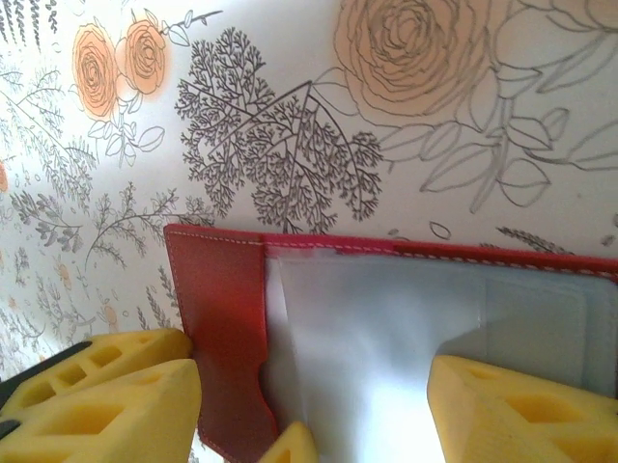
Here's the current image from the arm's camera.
Which is the closer of the two, the spot at (567,313) or the spot at (347,210)? -> The spot at (567,313)
If you measured straight from the spot at (390,28) to the spot at (347,210) with a ruler, what would you get? -> 5 centimeters
Estimate the camera's range to the spot at (304,310). -> 12 centimeters
Can you estimate how far the spot at (304,310) is from the spot at (509,83)? -> 8 centimeters
Tell me the distance from the viewpoint to the spot at (390,28). -> 9 centimeters
How far off is the spot at (567,313) from the spot at (350,59)? -> 8 centimeters
distance from camera to the spot at (442,394)? -> 9 centimeters
